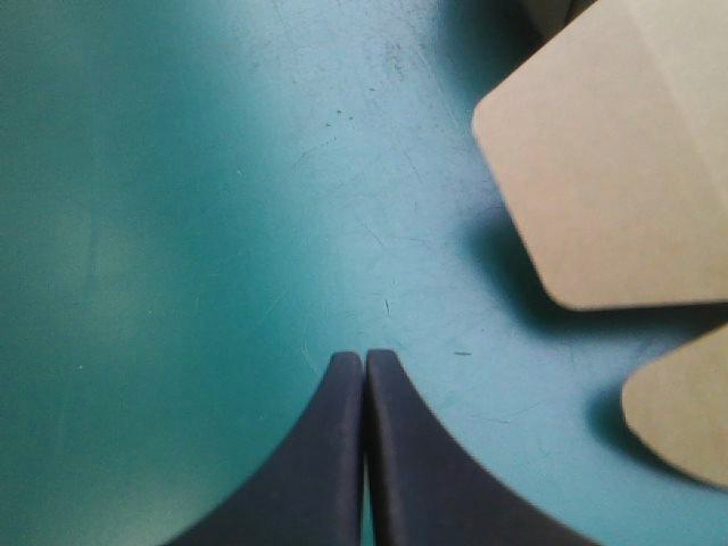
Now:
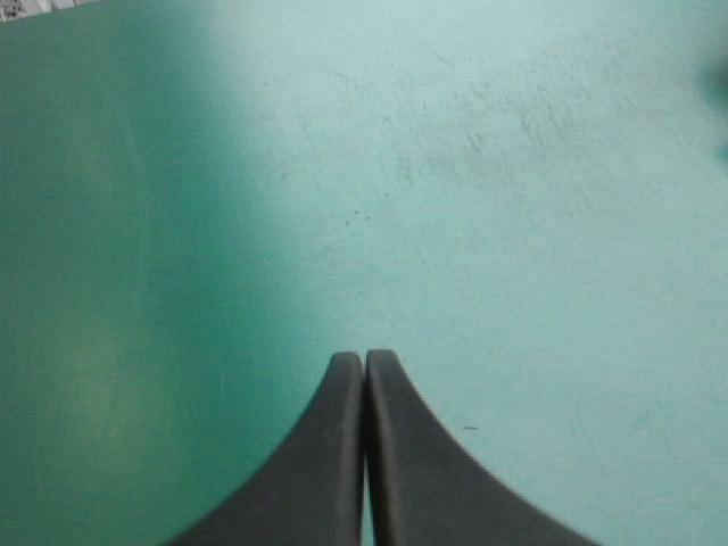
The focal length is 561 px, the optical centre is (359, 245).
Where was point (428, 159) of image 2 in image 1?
[420, 45]
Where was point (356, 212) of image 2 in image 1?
[338, 111]
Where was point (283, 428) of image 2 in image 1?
[265, 356]
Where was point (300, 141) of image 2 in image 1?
[272, 24]
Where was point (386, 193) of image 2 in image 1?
[372, 88]
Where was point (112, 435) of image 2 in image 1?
[82, 365]
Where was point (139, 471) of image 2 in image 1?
[114, 402]
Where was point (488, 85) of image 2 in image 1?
out of view
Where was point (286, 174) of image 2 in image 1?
[256, 65]
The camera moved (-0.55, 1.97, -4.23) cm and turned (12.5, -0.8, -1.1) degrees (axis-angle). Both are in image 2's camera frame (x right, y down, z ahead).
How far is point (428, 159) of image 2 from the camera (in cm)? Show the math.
Same point in image 1: (420, 45)
Lens distortion: small
Corrected for the turn = (420, 45) rotated by (-12.5, 0.8, 1.1) degrees = (427, 176)
Disparity in y = 176 - 159 = 17 px
Pixels from centre = 176 - 245 = -69 px
Depth = (focal length · move down - pixels from centre · move ahead) / disparity = (561 · 1.97 - (-69) · (-4.23)) / 17 = (1105.17 - 291.87) / 17 = 813.3 / 17 = 47.8 cm
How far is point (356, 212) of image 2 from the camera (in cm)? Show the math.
Same point in image 1: (338, 111)
Lens distortion: small
Corrected for the turn = (338, 111) rotated by (-12.5, 0.8, 1.1) degrees = (348, 236)
Disparity in y = 236 - 212 = 24 px
Pixels from centre = 236 - 245 = -9 px
Depth = (focal length · move down - pixels from centre · move ahead) / disparity = (561 · 1.97 - (-9) · (-4.23)) / 24 = (1105.17 - 38.07) / 24 = 1067.1 / 24 = 44.5 cm
